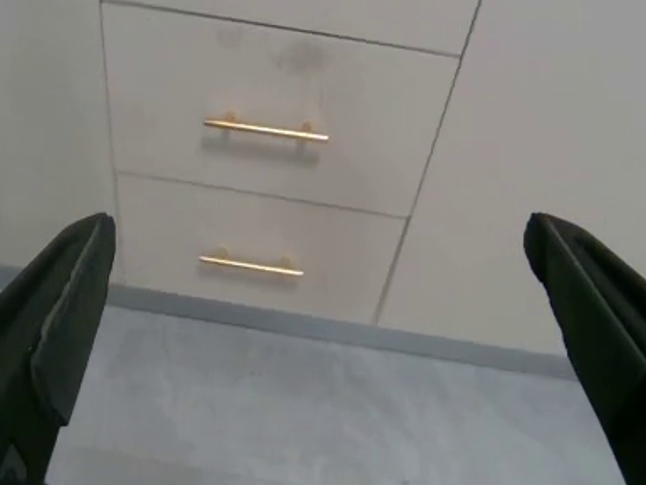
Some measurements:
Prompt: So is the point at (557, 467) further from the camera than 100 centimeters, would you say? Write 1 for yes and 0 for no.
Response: 0

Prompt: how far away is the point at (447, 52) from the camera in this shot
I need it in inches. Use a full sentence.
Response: In camera coordinates, the point at (447, 52) has a depth of 23.9 inches.

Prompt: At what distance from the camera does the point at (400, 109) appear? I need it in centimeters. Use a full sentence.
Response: Looking through the camera, the point at (400, 109) is about 65.1 centimeters away.

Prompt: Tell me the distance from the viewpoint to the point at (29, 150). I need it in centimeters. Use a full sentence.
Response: The depth of the point at (29, 150) is 70.2 centimeters.

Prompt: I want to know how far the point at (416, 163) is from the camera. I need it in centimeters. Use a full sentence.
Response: Looking through the camera, the point at (416, 163) is about 69.8 centimeters away.

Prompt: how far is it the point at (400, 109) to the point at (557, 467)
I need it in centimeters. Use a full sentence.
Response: The distance separating the point at (400, 109) and the point at (557, 467) is roughly 59.8 centimeters.

